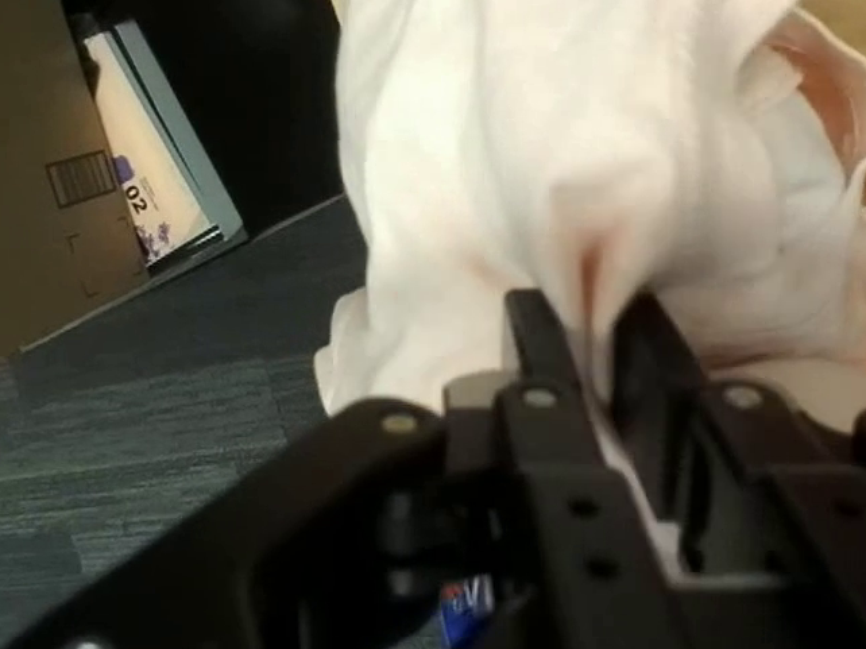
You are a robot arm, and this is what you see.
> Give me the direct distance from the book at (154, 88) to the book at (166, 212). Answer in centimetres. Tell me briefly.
Roughly 11.0 centimeters in a straight line.
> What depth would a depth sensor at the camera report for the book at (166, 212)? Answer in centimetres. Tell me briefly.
88.1 centimeters, roughly.
